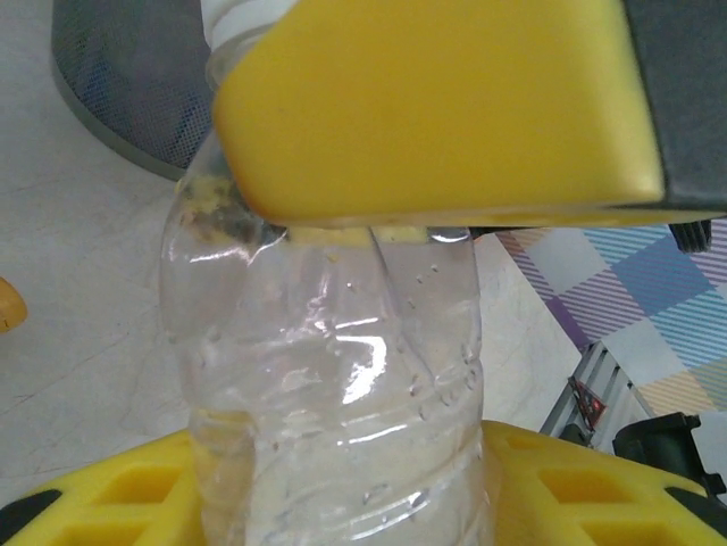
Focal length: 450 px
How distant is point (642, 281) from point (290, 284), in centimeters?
69.4 cm
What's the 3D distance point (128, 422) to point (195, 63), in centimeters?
22.1 cm
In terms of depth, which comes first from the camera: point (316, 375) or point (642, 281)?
point (316, 375)
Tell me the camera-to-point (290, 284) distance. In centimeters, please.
6.2 cm
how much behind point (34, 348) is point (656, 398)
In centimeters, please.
40.6 cm
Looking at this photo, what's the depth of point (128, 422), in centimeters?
25.6 cm
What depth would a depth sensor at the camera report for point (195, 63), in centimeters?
27.7 cm
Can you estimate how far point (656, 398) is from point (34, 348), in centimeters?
75.7 cm
